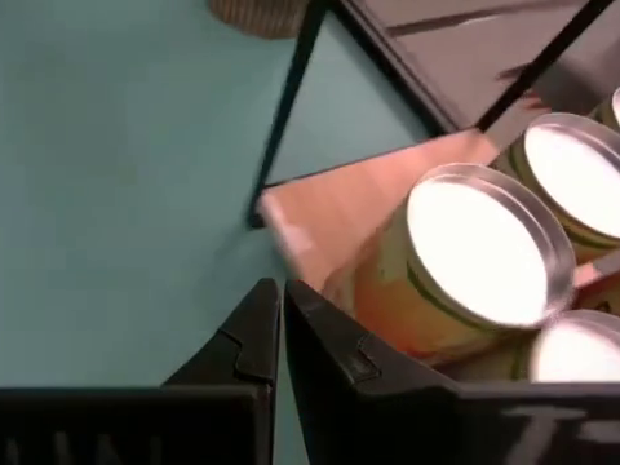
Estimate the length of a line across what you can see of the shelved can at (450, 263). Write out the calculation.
Actual size ≈ 5.7 cm
Edge pixels: (396, 214), (520, 328)
Size in the image = √((520 - 396)² + (328 - 214)²) = 168 px
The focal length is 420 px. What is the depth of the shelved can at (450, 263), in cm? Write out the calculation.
Distance = focal length · actual size / size in the image = 420 · 5.7 / 168 = 14.2 cm
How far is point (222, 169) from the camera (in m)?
0.327
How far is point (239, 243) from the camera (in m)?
0.298
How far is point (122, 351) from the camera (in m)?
0.248
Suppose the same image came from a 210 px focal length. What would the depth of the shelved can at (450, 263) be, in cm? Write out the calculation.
Distance = focal length · actual size / size in the image = 210 · 5.7 / 168 = 7.1 cm
